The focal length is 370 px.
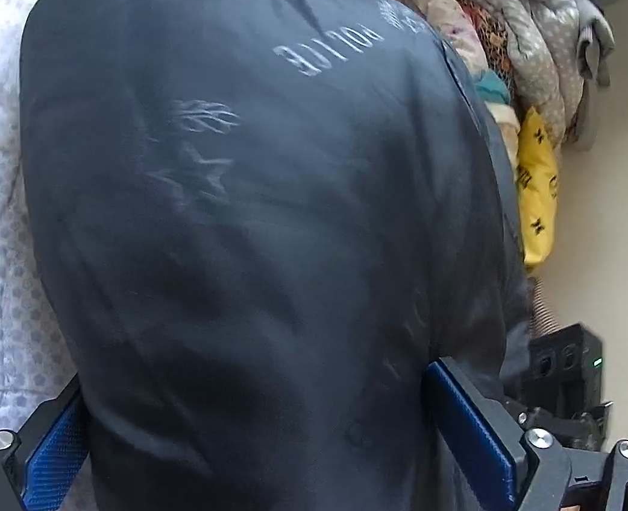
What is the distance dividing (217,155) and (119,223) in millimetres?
27

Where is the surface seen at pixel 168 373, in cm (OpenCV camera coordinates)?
(-3.2, 2.7, 7.5)

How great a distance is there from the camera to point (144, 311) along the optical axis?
7.4 centimetres

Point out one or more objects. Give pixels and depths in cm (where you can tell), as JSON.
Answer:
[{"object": "large dark padded jacket", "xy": [255, 221]}, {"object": "yellow bag", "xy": [539, 190], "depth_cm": 62.5}]

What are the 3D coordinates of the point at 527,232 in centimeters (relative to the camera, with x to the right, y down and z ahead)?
(41.3, -4.3, 62.7)

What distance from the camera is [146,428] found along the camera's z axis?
0.254ft

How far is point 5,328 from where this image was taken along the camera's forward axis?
88 millimetres

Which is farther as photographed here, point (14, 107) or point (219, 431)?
point (14, 107)

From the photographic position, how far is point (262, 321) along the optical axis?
0.077m

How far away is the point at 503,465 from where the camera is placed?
0.216 feet

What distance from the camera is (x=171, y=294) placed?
7.4 cm

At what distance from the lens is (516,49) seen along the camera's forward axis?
0.516m

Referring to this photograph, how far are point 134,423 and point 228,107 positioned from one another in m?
0.080

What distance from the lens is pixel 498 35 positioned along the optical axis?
53.1 centimetres

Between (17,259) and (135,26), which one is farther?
(17,259)

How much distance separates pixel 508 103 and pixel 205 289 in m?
0.695

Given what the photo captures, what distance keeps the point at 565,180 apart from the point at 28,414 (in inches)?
44.29
